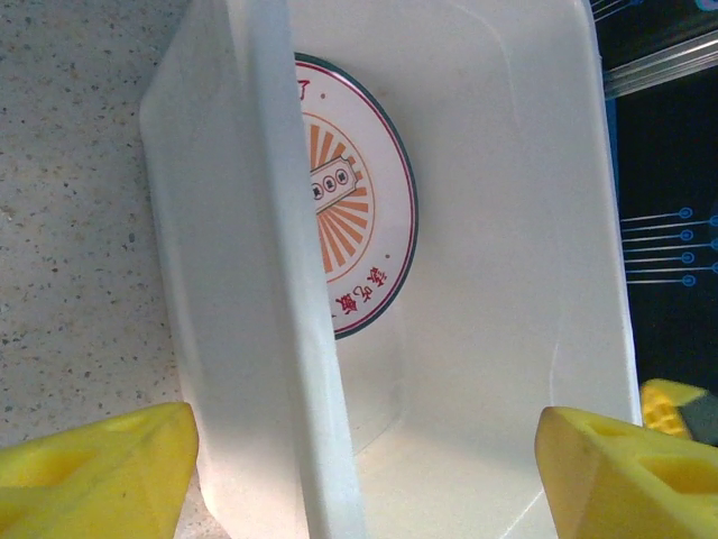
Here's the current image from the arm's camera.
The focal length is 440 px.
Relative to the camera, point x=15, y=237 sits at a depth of 8.4in.
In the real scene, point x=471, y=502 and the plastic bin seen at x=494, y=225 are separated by 7.2in, point to point.
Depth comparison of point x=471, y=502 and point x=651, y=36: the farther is point x=651, y=36.
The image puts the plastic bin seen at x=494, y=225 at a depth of 11.9in.
